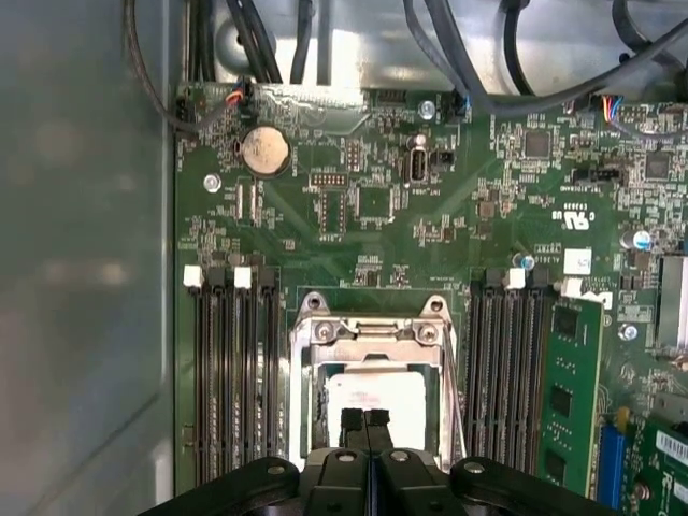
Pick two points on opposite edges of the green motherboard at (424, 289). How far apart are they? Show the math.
Physical size ≈ 22.7 cm
Endpoints: (175, 288), (674, 292)
Size in pixels = √((674 - 175)² + (292 - 288)²) = 499 px
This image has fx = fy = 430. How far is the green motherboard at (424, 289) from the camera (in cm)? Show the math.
Distance = focal length · physical size / size in pixels = 430 · 22.7 / 499 = 19.6 cm
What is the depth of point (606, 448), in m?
0.200
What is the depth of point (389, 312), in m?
0.195
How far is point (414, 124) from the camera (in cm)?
19.1
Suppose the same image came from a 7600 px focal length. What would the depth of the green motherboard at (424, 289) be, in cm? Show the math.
Distance = focal length · physical size / size in pixels = 7600 · 22.7 / 499 = 345.7 cm
